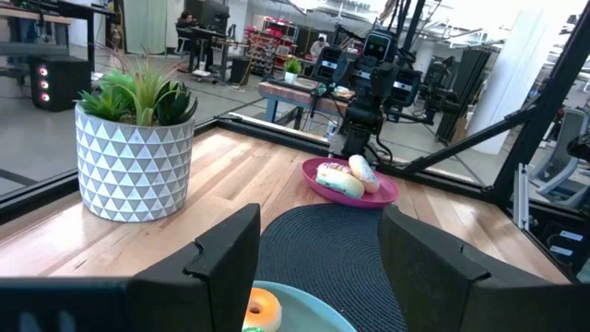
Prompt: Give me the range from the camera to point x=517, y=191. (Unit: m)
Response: 0.676 meters

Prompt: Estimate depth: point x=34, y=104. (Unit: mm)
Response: 2987 millimeters

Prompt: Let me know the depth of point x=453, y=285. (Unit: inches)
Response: 2.5 inches

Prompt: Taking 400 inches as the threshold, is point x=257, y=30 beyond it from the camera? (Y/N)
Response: N

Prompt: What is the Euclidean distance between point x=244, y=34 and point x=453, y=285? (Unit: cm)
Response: 546.7 centimeters

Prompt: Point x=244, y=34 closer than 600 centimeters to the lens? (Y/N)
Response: Y

